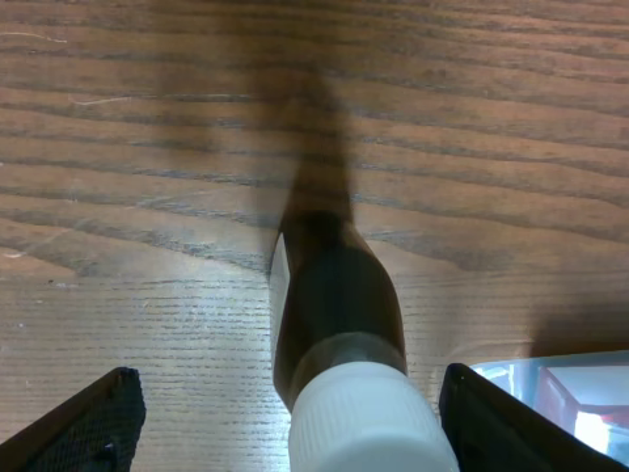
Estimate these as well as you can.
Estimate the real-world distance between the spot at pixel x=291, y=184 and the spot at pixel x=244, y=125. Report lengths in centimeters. 2.9
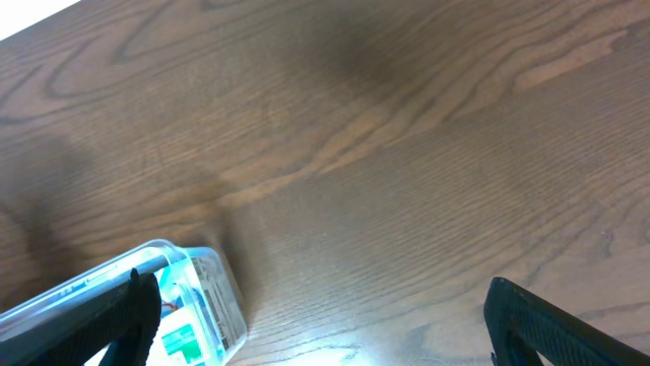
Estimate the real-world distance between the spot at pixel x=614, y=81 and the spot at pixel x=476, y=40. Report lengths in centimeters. 13.8
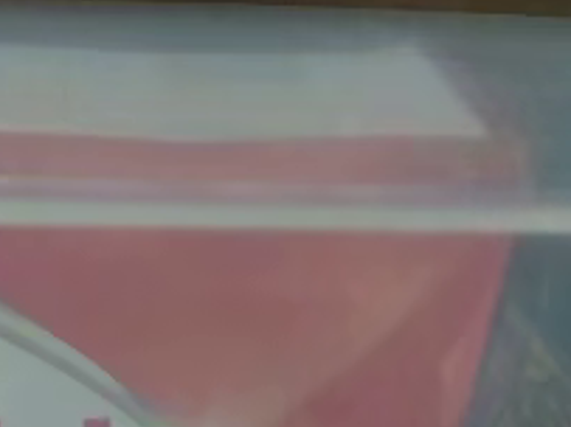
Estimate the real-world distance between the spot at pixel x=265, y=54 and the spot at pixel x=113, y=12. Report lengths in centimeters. 1.7
